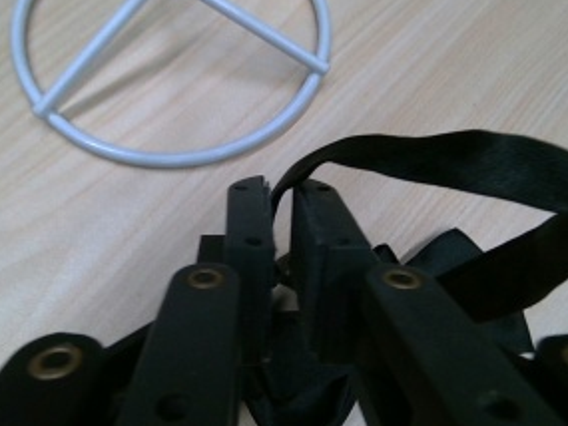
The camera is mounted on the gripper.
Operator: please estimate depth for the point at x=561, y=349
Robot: About 2.5 inches.
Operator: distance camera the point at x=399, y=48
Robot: About 7.9 inches.
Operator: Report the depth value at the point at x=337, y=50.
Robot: About 7.7 inches.
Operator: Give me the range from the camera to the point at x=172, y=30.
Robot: About 7.4 inches.
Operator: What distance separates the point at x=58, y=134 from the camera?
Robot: About 6.6 inches.
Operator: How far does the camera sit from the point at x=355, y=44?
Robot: About 7.8 inches.
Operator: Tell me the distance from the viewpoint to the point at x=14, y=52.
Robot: About 6.8 inches.
